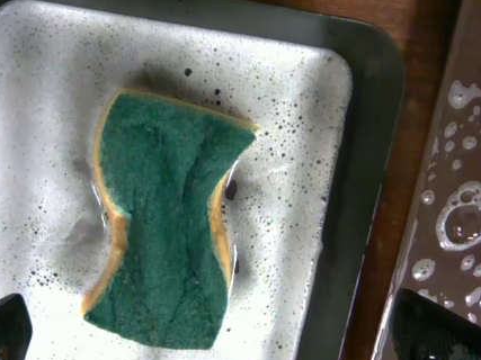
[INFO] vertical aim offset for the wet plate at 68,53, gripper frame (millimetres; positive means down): -52
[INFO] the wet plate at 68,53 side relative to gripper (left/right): left
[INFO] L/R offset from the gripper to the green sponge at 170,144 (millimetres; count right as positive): -18
